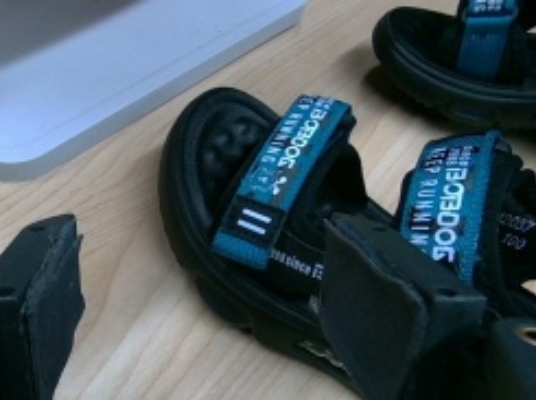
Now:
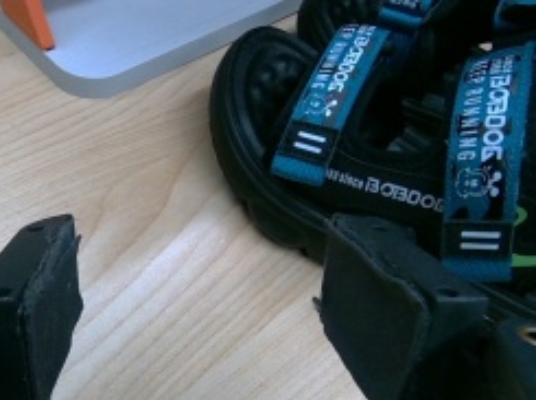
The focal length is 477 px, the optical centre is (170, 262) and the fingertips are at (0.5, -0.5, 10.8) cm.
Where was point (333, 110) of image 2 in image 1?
[281, 188]
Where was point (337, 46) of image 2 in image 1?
[293, 117]
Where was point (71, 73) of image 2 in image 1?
out of view
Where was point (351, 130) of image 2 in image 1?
[299, 211]
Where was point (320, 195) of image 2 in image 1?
[265, 277]
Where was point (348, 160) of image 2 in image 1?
[295, 243]
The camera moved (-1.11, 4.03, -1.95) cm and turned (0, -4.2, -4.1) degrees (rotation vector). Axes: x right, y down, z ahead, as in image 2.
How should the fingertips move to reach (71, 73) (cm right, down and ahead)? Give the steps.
In image 1: out of view, so can't triangulate
Estimated depth ≈ 22.2 cm
Right of the camera = (x - centre x) · depth / focal length = (71 - 170) · 22.2 / 477 = -4.6 cm
Down from the camera = (y - centre y) · depth / focal length = (73 - 262) · 22.2 / 477 = -8.8 cm
From the fingertips = (right, down, depth) - fingertips = (-4.6, -8.8, 22.2) - (0.5, -0.5, 10.8) = (-5.1, -8.3, 11.4) cm
Between the fingers? no
